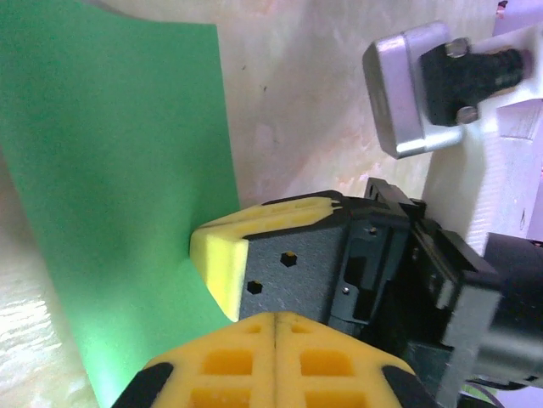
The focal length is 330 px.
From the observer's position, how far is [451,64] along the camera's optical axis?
95mm

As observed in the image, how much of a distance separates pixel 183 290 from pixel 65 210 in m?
0.064

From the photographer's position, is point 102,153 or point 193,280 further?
point 193,280

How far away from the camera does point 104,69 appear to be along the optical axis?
11.0 centimetres

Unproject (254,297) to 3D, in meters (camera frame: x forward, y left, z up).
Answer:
(0.124, 0.007, -0.035)

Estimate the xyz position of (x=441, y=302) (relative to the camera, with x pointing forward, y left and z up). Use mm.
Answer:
(92, -47, -27)

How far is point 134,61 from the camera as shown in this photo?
0.382 feet

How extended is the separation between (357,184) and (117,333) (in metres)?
0.197

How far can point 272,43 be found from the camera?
0.166 metres

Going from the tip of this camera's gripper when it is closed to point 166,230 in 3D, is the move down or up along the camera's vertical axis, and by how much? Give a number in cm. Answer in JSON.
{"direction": "up", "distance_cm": 1.8}

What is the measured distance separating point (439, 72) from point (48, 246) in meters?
0.134

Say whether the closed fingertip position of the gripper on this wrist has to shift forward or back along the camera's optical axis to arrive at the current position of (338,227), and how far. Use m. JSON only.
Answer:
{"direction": "forward", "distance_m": 0.018}

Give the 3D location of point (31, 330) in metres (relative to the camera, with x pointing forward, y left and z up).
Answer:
(0.109, 0.079, -0.042)

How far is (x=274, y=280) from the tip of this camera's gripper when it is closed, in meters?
0.026

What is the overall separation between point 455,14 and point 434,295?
15.32 inches

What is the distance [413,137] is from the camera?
0.113m

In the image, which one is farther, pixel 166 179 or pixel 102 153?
pixel 166 179

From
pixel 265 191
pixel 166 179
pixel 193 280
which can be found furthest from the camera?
pixel 265 191

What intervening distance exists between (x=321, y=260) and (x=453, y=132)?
60mm

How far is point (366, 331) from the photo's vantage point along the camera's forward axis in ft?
0.414

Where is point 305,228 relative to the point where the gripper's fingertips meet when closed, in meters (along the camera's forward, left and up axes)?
(0.023, -0.011, 0.021)

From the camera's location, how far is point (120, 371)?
136 millimetres

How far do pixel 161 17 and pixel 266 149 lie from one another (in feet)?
0.258

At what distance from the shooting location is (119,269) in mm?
128

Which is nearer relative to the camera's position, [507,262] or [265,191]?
[507,262]

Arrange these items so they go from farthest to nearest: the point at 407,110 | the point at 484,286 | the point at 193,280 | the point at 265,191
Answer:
the point at 265,191, the point at 193,280, the point at 407,110, the point at 484,286

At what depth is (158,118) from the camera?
5.02 inches
